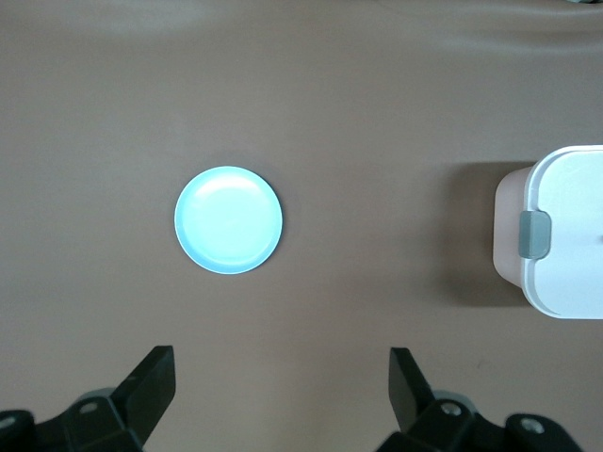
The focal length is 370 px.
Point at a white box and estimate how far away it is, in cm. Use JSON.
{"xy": [564, 235], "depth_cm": 48.8}
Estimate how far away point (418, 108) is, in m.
0.621
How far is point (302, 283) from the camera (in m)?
0.652
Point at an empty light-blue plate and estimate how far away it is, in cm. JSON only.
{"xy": [227, 219], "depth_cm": 63.7}
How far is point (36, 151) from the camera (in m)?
0.632
